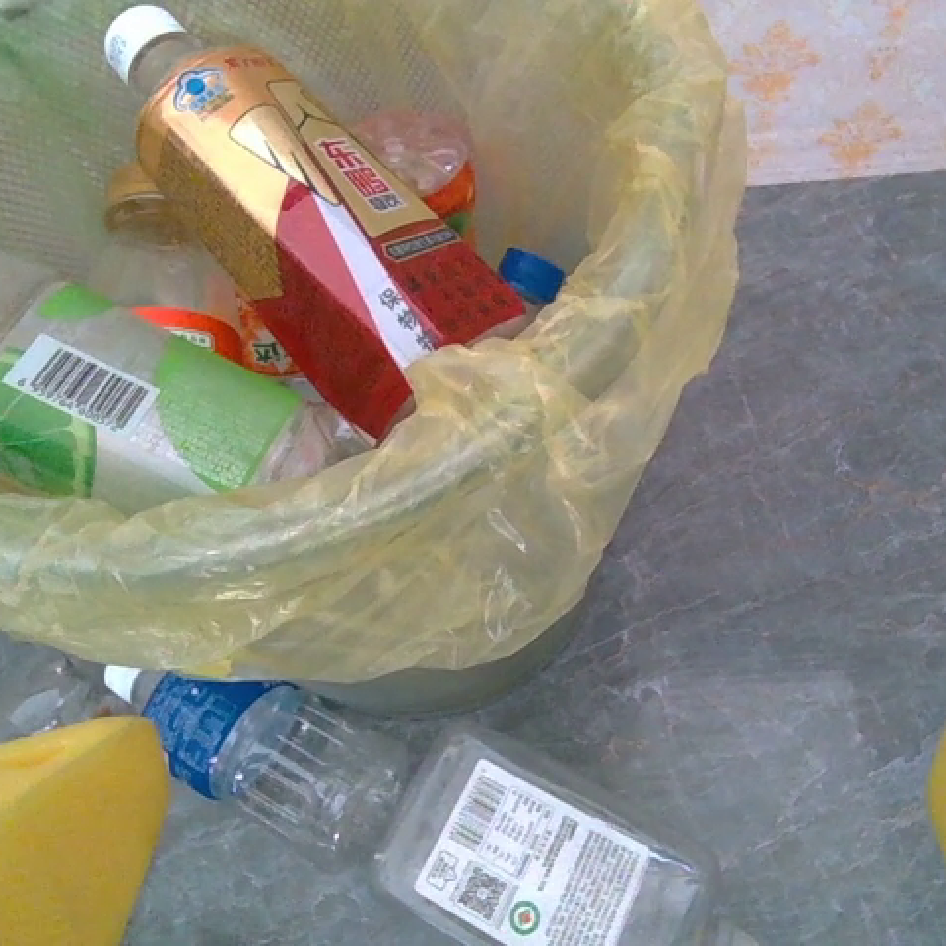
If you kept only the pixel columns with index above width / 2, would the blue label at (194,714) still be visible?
no

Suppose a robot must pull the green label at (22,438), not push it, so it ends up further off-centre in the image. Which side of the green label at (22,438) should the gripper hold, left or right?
left

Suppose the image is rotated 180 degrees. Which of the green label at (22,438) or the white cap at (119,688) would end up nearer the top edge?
the white cap

